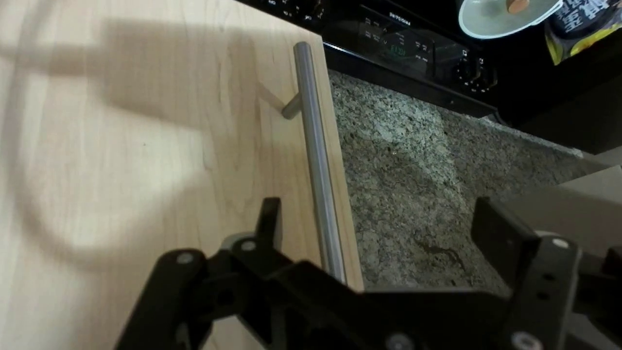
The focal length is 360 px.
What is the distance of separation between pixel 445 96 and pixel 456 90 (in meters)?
0.027

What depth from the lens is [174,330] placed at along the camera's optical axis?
8.0 cm

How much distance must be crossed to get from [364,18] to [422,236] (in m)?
0.467

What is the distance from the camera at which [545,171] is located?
47.58 inches

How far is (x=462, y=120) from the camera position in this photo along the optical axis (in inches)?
39.90

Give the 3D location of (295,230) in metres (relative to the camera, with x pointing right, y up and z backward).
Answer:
(-0.011, -0.033, -0.217)

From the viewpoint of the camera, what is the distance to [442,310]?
8.9 centimetres

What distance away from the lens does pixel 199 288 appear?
0.100m

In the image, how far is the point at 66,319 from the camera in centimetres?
14.0

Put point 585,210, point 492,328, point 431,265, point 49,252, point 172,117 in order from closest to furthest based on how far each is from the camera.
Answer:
point 492,328
point 49,252
point 172,117
point 431,265
point 585,210

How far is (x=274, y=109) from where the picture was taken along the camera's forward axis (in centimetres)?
24.4

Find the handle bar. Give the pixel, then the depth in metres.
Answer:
(318,161), 0.208 metres

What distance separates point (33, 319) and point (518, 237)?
18.2 centimetres

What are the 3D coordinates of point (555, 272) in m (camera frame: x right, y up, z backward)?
(0.063, -0.026, -0.093)

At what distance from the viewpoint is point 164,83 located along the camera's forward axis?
204mm

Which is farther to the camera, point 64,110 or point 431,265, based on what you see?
point 431,265

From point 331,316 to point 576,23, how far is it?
1.126m

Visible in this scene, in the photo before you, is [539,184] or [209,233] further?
[539,184]
